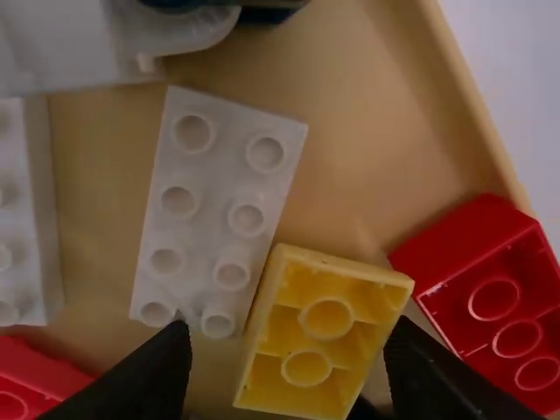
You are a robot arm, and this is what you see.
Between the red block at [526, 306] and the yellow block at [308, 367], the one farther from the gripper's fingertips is the red block.
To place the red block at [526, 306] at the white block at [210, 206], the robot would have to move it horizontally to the left in the image.
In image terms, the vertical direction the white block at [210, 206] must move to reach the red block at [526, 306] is down.
